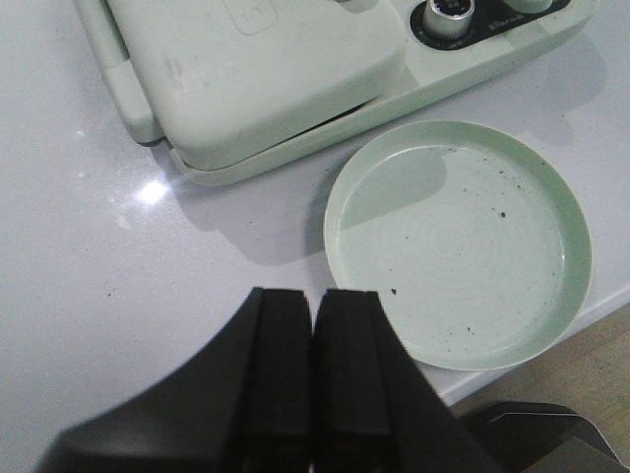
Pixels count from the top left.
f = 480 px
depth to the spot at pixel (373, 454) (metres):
0.070
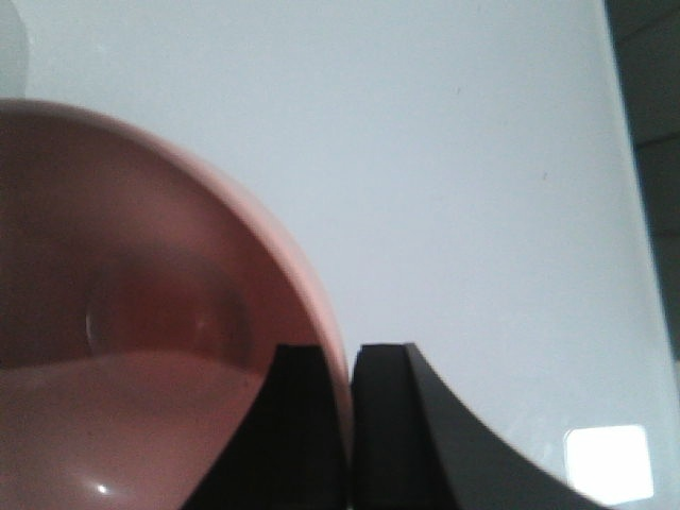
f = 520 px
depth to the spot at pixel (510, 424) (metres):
0.382
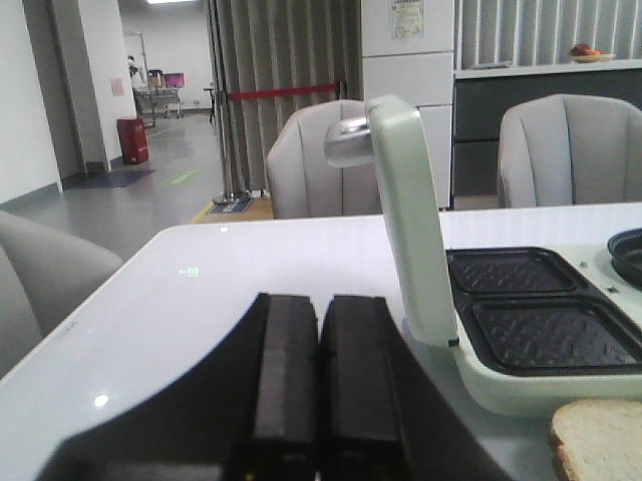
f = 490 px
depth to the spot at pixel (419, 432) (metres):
0.073
